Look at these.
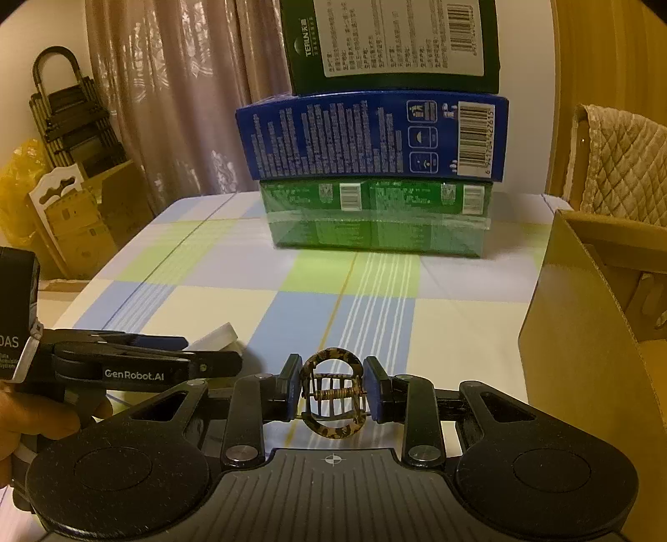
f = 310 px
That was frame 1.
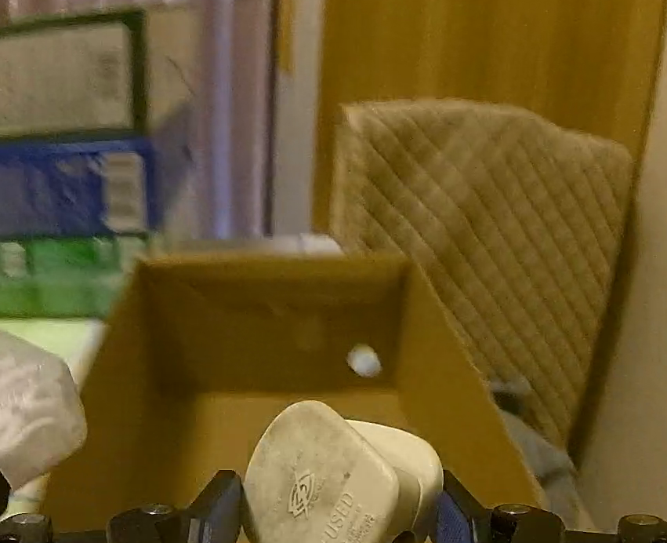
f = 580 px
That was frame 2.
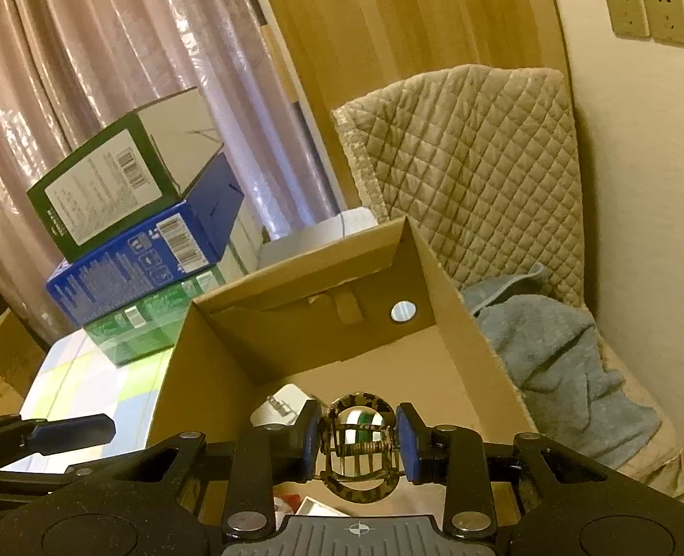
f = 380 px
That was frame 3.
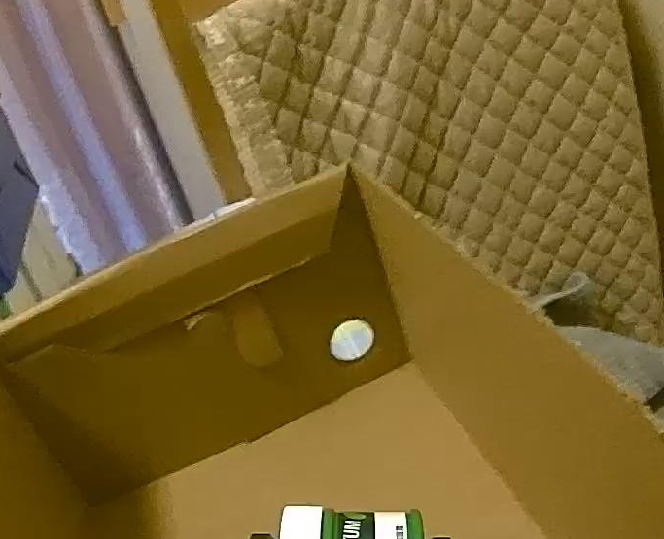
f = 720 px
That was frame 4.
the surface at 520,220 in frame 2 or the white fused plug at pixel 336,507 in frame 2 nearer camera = The white fused plug at pixel 336,507 in frame 2.
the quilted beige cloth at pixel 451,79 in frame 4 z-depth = 67.0 cm.
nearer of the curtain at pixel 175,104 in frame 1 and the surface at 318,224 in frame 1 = The surface at 318,224 in frame 1.
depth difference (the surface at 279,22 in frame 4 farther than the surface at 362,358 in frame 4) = 20.0 cm.
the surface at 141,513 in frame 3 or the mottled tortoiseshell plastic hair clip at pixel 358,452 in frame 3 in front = The surface at 141,513 in frame 3.
